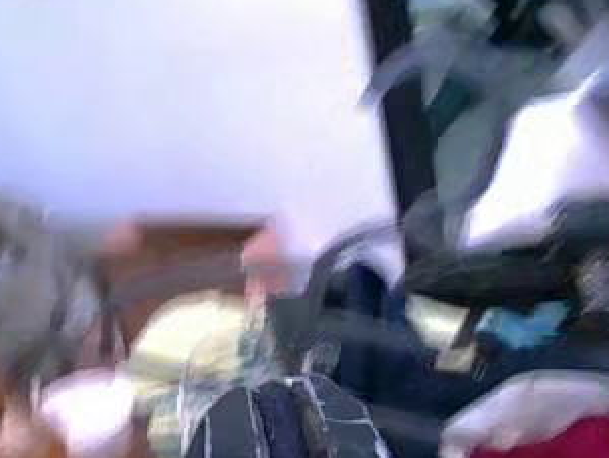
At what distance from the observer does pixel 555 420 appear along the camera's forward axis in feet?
1.46

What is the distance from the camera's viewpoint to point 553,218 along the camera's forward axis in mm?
355

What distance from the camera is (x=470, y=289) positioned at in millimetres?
358

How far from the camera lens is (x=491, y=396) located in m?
0.51

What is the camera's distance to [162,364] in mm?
868

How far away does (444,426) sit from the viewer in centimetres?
52.1

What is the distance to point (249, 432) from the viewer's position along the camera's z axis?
0.283 feet

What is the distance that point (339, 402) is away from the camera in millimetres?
93
